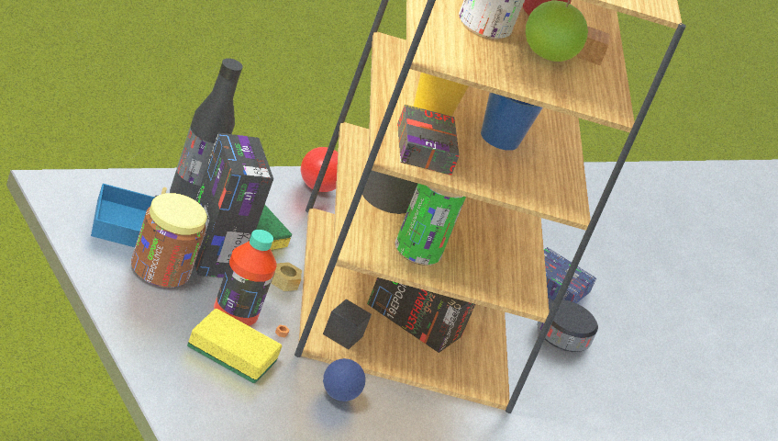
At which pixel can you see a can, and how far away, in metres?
(427,224), 2.959 metres

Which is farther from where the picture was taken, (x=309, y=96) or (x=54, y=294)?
(x=309, y=96)

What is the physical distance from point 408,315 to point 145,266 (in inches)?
14.88

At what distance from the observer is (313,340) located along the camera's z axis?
10.021ft

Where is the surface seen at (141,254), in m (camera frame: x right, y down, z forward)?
(-0.337, 0.046, 3.037)

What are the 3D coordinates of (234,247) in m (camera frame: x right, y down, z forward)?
(-0.214, 0.038, 3.091)

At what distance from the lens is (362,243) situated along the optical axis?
2998mm

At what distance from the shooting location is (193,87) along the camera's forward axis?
15.699 ft

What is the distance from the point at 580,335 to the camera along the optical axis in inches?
127.04

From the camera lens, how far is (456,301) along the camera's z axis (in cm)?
309.8

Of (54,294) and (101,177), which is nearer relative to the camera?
(101,177)

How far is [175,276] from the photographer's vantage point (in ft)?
9.986

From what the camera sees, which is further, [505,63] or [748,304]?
[748,304]

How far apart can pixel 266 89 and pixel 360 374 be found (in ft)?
6.563

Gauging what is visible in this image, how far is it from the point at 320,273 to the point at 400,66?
325 mm

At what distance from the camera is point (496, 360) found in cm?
315.4

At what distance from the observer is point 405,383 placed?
305.3cm

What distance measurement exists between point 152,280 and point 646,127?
2459mm

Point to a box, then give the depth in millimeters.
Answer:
(231, 199), 3039 millimeters
